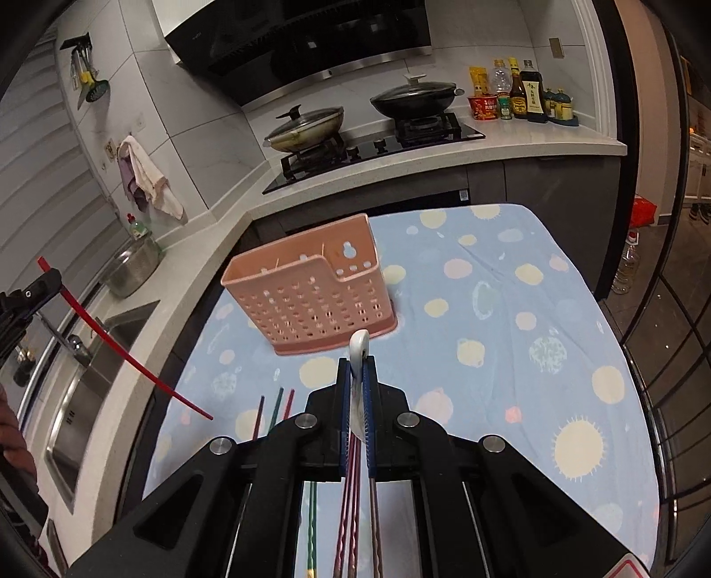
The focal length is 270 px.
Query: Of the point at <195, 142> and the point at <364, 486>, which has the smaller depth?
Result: point at <364, 486>
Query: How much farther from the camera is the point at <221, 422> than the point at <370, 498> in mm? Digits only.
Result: 112
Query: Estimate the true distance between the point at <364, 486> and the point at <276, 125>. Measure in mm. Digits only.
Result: 1406
